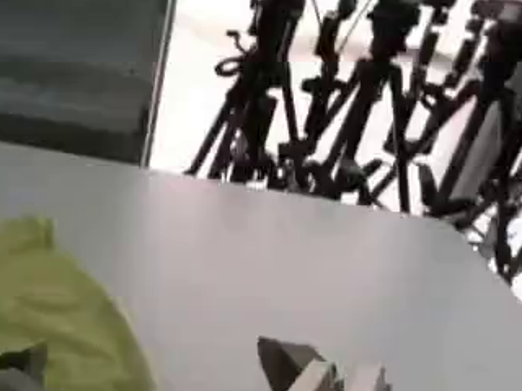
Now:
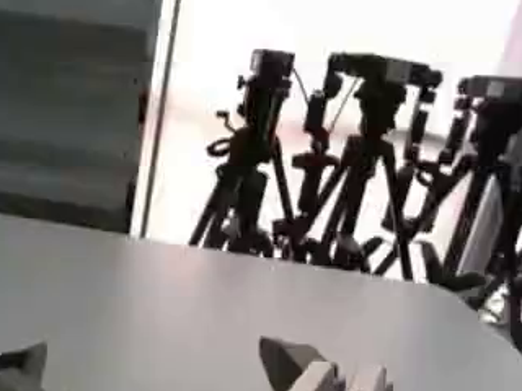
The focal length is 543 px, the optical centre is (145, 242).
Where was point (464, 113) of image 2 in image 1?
[474, 35]
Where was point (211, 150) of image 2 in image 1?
[219, 70]
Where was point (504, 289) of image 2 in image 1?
[493, 211]
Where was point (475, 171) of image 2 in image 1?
[479, 98]
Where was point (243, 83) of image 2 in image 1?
[256, 3]
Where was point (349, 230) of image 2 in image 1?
[352, 153]
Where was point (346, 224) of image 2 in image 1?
[349, 147]
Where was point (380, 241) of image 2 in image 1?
[380, 163]
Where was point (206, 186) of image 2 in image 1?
[213, 105]
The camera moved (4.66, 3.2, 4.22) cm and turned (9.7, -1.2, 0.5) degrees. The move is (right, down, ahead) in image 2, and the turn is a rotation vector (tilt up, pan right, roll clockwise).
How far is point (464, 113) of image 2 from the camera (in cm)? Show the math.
In image 1: (474, 35)
Lens distortion: small
With the camera's turn undone = (474, 35) rotated by (-9.7, 1.2, -0.5) degrees = (472, 130)
Parallax in y = 130 - 113 = 17 px
Pixels from centre = 130 - 242 = -112 px
Depth = (focal length · move down - pixels from centre · move ahead) / parallax = (543 · 3.2 - (-112) · 4.22) / 17 = (1737.6 - (-472.64)) / 17 = 2210.24 / 17 = 130.0 cm
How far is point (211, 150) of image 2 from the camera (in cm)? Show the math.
In image 1: (219, 70)
Lens distortion: small
With the camera's turn undone = (219, 70) rotated by (-9.7, 1.2, -0.5) degrees = (227, 166)
Parallax in x = 227 - 211 = 16 px
Pixels from centre = 227 - 145 = 82 px
Depth = (focal length · move right - pixels from centre · move ahead) / parallax = (543 · 4.66 - 82 · 4.22) / 16 = (2530.38 - 346.04) / 16 = 2184.34 / 16 = 136.5 cm
